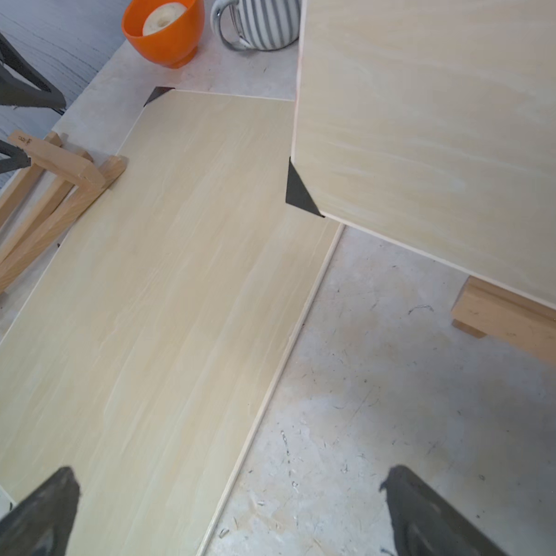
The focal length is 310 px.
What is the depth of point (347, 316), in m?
0.240
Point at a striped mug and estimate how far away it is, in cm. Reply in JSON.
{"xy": [265, 20], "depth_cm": 33.7}
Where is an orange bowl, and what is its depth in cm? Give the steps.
Location: (167, 47)
Endpoints: (124, 34), (201, 34)
Size in the image = 201 - 124 = 77 px
Real size ≈ 10.3 cm
Depth = focal length · real size / size in the image = 310 · 10.3 / 77 = 41.5 cm
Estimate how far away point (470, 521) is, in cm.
18.0
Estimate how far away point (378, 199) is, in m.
0.183
